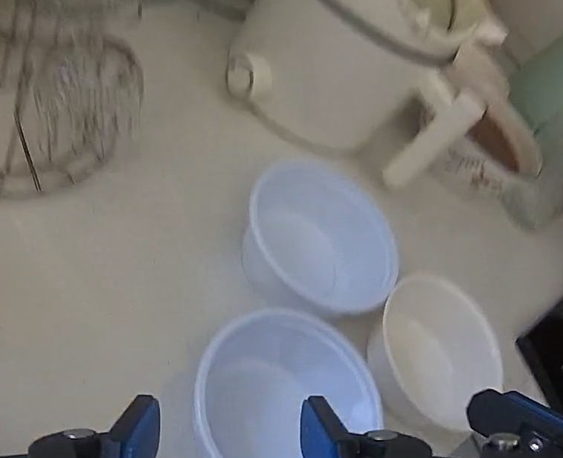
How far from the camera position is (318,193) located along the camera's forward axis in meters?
0.422

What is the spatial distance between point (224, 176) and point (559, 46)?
1.692 feet

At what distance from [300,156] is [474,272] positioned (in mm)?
205

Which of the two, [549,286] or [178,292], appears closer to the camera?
[178,292]

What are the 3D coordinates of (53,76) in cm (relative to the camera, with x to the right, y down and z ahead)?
(-12.7, -8.9, 29.1)

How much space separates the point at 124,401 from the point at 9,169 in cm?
17.0

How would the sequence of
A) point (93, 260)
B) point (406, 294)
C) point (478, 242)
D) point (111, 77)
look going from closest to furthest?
point (111, 77) < point (93, 260) < point (406, 294) < point (478, 242)

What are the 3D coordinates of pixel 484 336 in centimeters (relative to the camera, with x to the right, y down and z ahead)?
(16.0, 8.0, 40.9)

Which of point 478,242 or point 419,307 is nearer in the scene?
point 419,307

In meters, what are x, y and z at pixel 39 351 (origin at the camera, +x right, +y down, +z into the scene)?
(-0.135, 0.067, 0.285)

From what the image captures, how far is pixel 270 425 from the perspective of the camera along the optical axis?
0.322 m

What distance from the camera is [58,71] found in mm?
291

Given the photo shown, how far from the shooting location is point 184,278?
0.359 meters

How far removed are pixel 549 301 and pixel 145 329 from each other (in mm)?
458

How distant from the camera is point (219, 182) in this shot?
42.0cm

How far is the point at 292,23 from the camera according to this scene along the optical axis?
417 mm

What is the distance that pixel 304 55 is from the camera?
42.6cm

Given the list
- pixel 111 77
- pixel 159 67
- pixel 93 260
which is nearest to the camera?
pixel 111 77

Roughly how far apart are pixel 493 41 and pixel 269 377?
1.037 feet

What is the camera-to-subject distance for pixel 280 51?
436 mm

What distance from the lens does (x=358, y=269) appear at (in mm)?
414

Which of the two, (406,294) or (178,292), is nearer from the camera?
(178,292)

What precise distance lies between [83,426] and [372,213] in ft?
0.839
